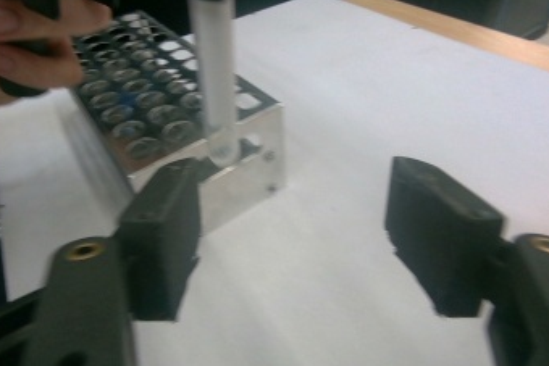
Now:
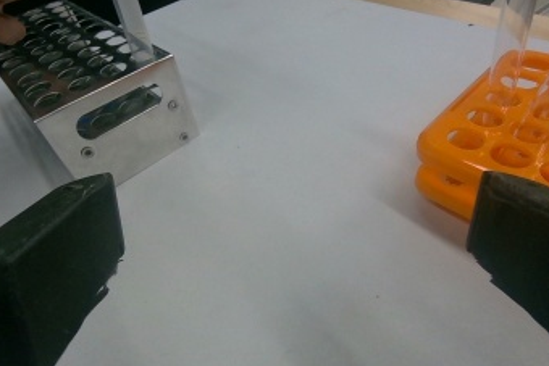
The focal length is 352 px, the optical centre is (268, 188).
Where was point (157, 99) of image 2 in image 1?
[253, 148]
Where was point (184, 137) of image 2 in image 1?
[271, 189]
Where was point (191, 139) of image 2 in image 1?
[277, 191]
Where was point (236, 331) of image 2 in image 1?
out of view
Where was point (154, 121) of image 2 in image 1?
[247, 173]
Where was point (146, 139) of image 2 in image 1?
[235, 192]
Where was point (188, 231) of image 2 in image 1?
[285, 316]
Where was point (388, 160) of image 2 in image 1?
hidden
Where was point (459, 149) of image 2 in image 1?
out of view
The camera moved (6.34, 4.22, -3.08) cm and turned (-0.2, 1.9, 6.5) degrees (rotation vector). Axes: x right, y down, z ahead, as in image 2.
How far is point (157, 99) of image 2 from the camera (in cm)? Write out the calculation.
Match in image 1: (253, 148)
Lens distortion: small
With the camera's turn undone = (253, 148) rotated by (0.2, -1.9, -6.5) degrees = (237, 149)
Disparity in x = 237 - 157 = 80 px
Pixels from centre = 237 - 268 = -31 px
Depth = (focal length × move right - pixels from centre × move ahead) / disparity = (352 × 6.34 - (-31) × (-3.08)) / 80 = (2231.68 - 95.48) / 80 = 2136.2 / 80 = 26.7 cm
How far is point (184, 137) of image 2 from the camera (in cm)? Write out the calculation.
Match in image 1: (271, 189)
Lens distortion: small
With the camera's turn undone = (271, 189) rotated by (0.2, -1.9, -6.5) degrees = (259, 188)
Disparity in x = 259 - 184 = 75 px
Pixels from centre = 259 - 268 = -9 px
Depth = (focal length × move right - pixels from centre × move ahead) / disparity = (352 × 6.34 - (-9) × (-3.08)) / 75 = (2231.68 - 27.72) / 75 = 2203.96 / 75 = 29.4 cm
